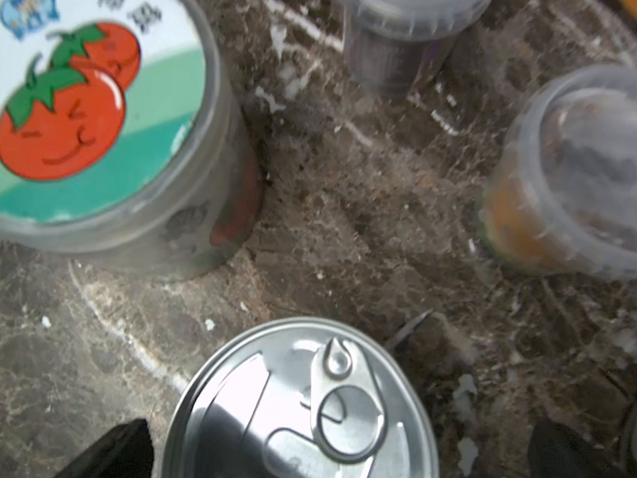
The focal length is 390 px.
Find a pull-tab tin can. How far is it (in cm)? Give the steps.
Location: (302, 448)
Edge pixels: (167, 436), (432, 436)
Apparent span = 432 - 167 = 265 px
Physical span ≈ 7.3 cm
Depth = focal length * physical span / apparent span = 390 * 7.3 / 265 = 10.7 cm
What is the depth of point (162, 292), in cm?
17.8
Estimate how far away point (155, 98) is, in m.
0.11
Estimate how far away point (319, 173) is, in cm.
19.5
